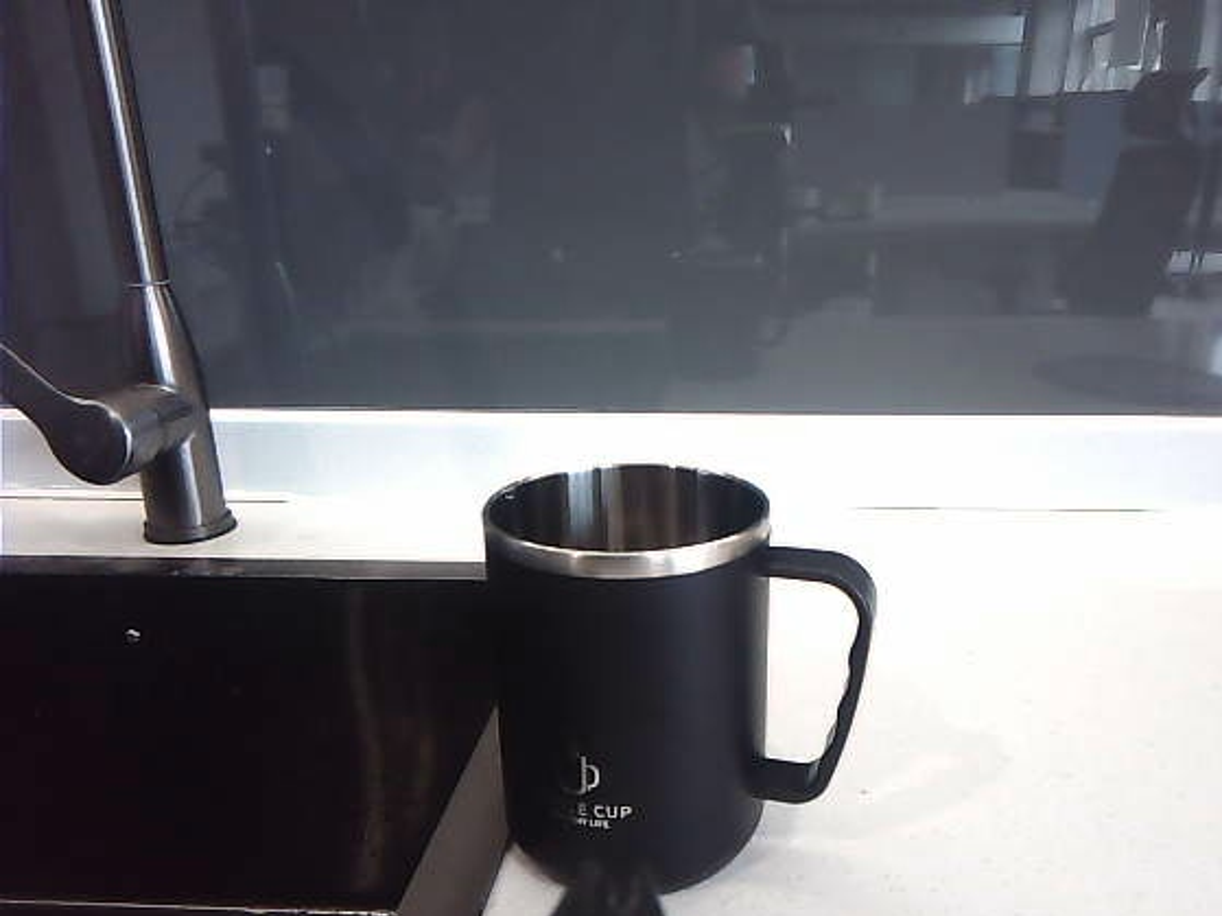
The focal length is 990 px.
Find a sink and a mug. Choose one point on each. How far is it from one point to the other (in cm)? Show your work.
Sink: at (200, 746), depth ≈ 53.0 cm
Mug: at (628, 680), depth ≈ 25.6 cm
Gap in the image plane ≈ 26.2 cm
Depth gap = 53.0 - 25.6 = 27.4 cm
Total distance = √(gap in the image plane² + depth gap²) = √(26.2² + 27.4²) = 37.9 cm
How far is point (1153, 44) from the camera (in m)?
0.561
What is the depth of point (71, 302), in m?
0.602
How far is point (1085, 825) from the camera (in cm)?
32.2
